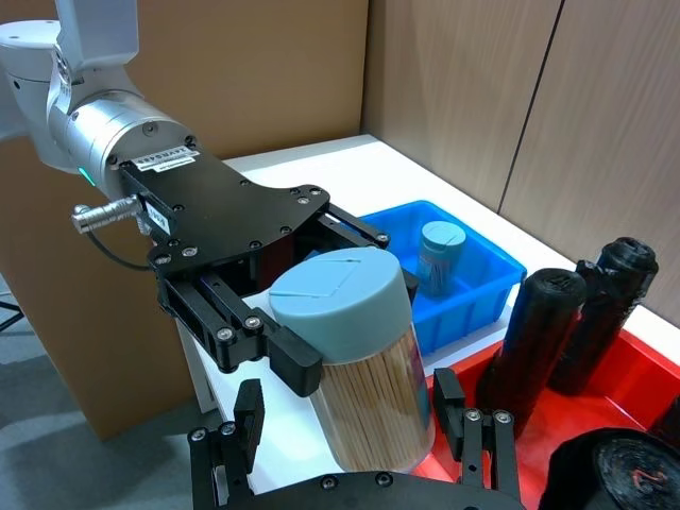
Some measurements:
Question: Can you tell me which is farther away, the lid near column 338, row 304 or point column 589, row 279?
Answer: point column 589, row 279

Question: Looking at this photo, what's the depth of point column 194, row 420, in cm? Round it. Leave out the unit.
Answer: 105

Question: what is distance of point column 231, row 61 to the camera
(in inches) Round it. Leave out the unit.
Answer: 27

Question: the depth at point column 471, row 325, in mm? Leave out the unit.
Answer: 450

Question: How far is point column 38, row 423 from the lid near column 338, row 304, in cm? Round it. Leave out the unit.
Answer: 125

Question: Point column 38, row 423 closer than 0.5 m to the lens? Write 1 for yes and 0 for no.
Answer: 0

